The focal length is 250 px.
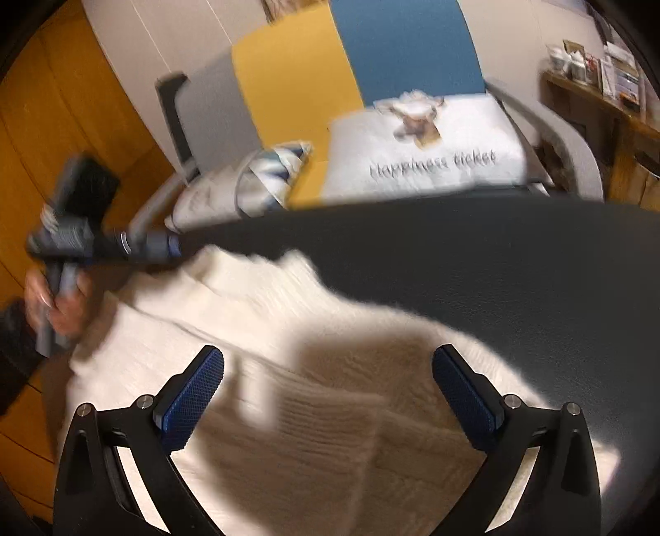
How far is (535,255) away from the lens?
0.408ft

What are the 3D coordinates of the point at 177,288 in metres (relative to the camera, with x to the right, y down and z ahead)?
(-0.138, 0.013, 0.209)

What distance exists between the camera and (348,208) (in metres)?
0.23

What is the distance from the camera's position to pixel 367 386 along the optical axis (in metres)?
0.12

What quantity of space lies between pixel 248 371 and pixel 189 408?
6.5 centimetres

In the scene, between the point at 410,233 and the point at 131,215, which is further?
the point at 131,215

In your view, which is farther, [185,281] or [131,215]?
[131,215]

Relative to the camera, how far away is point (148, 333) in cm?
17.8

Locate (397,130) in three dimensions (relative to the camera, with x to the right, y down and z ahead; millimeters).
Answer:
(158, -318, 478)

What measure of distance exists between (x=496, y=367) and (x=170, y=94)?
55.26 inches

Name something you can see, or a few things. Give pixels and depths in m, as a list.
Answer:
- cream garment (256, 330): 0.161 m

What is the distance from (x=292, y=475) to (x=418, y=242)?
16.2cm

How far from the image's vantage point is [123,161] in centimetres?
98.2

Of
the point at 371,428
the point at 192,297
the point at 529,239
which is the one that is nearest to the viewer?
the point at 371,428

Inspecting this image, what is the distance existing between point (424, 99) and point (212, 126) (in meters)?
0.76

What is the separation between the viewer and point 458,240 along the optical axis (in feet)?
0.52

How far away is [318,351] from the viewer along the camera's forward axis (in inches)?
5.51

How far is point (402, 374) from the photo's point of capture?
114 millimetres
